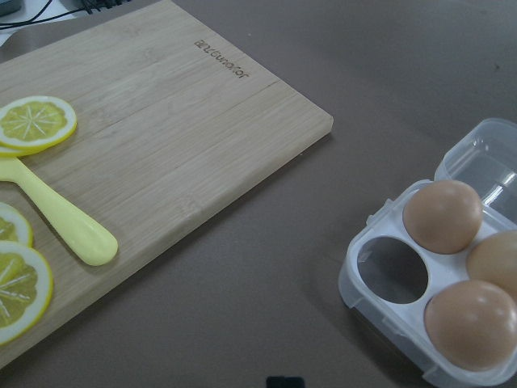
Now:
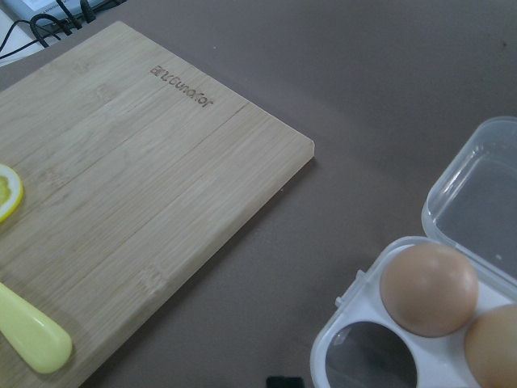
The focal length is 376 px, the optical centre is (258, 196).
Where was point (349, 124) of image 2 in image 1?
[363, 110]
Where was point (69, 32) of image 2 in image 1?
[110, 7]
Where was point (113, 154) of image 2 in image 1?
[158, 105]
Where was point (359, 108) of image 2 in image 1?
[372, 99]
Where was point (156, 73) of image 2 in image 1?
[199, 46]
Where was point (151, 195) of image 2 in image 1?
[191, 141]
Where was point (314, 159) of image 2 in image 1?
[331, 134]
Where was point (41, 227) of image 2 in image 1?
[91, 154]
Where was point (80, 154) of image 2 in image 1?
[128, 101]
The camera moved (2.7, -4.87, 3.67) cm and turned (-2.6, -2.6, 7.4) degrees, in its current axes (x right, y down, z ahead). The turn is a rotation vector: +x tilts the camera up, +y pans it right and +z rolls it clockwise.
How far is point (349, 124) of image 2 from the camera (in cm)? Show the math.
In image 1: (363, 110)
Lens distortion: small
Corrected for the turn = (363, 110) rotated by (2.6, 2.6, -7.4) degrees = (370, 76)
Shift in y = 76 - 124 = -48 px
Pixels from centre = 76 - 196 = -120 px
Depth = (focal length * move down - pixels from centre * move ahead) / shift = (376 * (-4.87) - (-120) * 3.67) / (-48) = (-1831.12 - (-440.4)) / (-48) = -1390.72 / (-48) = 29.0 cm
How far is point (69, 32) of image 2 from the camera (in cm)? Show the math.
In image 1: (110, 7)
Lens distortion: small
Corrected for the turn = (110, 7) rotated by (2.6, 2.6, -7.4) degrees = (102, 9)
Shift in x = 102 - 69 = 33 px
Pixels from centre = 102 - 258 = -156 px
Depth = (focal length * move right - pixels from centre * move ahead) / shift = (376 * 2.7 - (-156) * 3.67) / 33 = (1015.2 - (-572.52)) / 33 = 1587.72 / 33 = 48.1 cm
